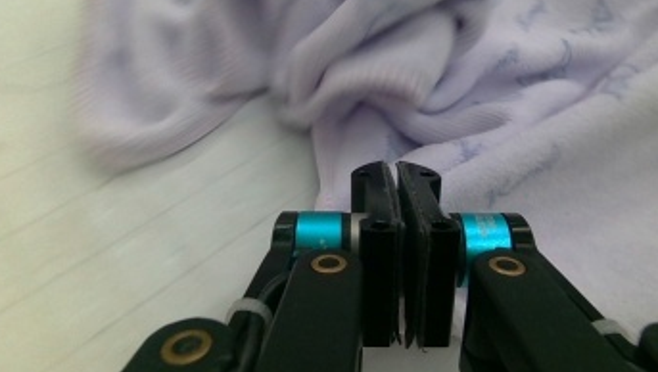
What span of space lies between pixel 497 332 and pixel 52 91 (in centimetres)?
18.7

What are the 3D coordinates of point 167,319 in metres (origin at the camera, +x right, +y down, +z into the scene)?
(-0.047, 0.039, 0.124)

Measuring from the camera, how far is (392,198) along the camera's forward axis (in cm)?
9.3

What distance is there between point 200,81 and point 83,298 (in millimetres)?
95

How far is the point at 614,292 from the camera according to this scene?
11.7cm

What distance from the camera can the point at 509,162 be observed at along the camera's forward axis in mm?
136

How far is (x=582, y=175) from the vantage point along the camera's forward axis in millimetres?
145

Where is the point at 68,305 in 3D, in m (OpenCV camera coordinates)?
(-0.076, 0.035, 0.126)

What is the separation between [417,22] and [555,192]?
84 mm

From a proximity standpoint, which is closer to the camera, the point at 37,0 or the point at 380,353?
the point at 380,353

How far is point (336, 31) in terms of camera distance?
6.22 inches

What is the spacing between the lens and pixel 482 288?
0.068 metres

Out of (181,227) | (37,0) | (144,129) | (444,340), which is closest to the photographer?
(444,340)

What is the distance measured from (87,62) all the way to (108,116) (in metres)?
0.035

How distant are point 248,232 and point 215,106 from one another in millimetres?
60

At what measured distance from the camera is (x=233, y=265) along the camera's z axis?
0.441 ft

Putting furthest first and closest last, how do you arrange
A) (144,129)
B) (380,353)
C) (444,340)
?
(144,129) → (380,353) → (444,340)

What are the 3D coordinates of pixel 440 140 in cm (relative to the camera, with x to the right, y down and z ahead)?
(4.3, -1.7, 15.9)

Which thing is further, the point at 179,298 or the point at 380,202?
the point at 179,298

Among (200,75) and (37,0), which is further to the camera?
(37,0)

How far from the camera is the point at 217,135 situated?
16.4 cm

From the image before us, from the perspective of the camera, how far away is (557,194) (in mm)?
140

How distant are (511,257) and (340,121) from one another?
0.336 ft
